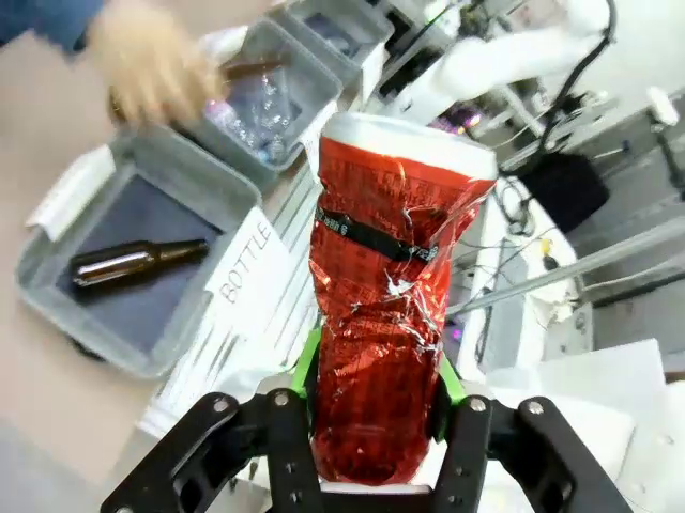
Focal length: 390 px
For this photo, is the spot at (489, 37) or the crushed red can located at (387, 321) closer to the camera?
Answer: crushed red can located at (387, 321)
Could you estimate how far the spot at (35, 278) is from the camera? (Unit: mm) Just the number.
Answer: 374
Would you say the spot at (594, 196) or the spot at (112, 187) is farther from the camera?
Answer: spot at (594, 196)
